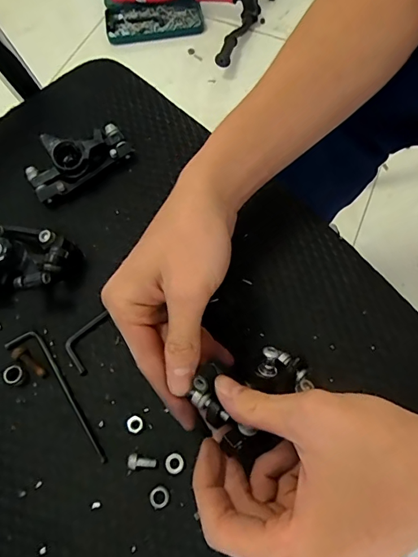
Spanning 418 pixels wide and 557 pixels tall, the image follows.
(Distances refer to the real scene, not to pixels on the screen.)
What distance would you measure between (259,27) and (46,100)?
0.863 m

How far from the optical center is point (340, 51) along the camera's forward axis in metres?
0.271

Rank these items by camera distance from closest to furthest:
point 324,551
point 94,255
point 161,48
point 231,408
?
1. point 324,551
2. point 231,408
3. point 94,255
4. point 161,48

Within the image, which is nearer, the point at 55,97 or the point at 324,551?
the point at 324,551

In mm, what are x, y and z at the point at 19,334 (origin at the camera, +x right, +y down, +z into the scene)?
(-141, 41, 331)

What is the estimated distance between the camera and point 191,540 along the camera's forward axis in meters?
0.274

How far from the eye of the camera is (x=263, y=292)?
32.9 centimetres

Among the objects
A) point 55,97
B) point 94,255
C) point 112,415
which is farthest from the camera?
point 55,97

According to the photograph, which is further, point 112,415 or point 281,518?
point 112,415

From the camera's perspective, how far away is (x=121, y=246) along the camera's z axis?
35.5cm

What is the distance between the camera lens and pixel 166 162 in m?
0.374

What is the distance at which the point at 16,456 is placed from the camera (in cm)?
30.2

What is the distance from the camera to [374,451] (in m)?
0.191

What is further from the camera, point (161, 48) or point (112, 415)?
point (161, 48)

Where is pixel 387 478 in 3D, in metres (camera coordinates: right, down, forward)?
(0.074, 0.082, 0.185)

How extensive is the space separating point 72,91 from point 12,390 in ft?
0.893

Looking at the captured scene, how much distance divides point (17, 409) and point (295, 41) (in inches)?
12.50

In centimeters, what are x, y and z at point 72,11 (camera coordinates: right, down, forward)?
(-46.7, -91.3, 144.2)

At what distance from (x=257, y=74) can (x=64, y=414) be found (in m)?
0.973

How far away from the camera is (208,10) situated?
1.070m

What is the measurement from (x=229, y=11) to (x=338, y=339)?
1.040 m

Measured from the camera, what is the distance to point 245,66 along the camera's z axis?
1.042 m

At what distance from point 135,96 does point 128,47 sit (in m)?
0.788
